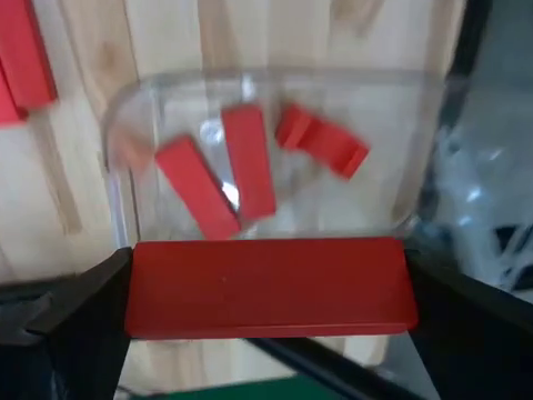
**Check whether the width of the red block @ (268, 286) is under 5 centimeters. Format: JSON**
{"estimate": true}

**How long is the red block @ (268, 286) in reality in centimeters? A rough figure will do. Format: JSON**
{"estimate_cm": 7}

